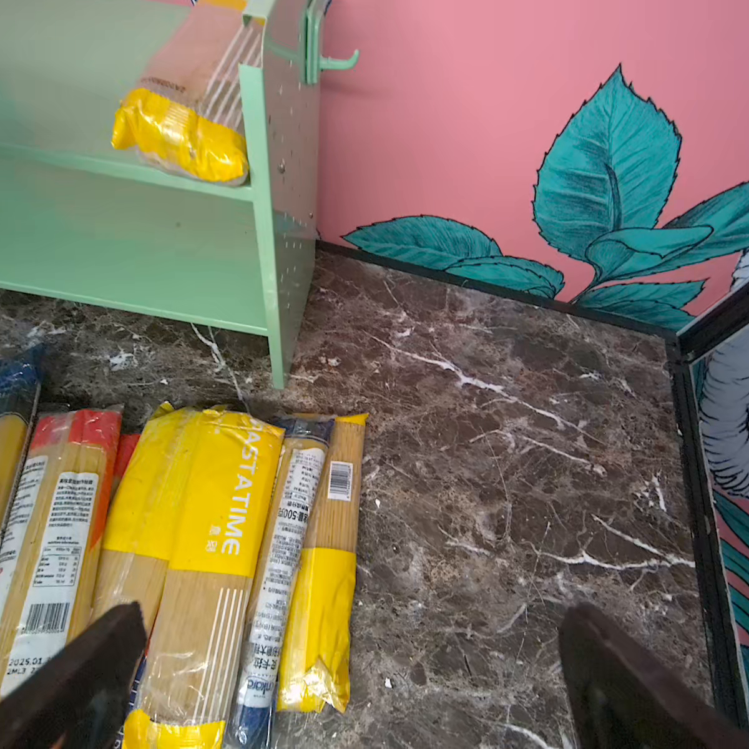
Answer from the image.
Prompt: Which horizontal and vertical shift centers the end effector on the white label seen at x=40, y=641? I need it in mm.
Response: Left: 241 mm, down: 229 mm.

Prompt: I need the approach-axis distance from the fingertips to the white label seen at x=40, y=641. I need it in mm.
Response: 153 mm.

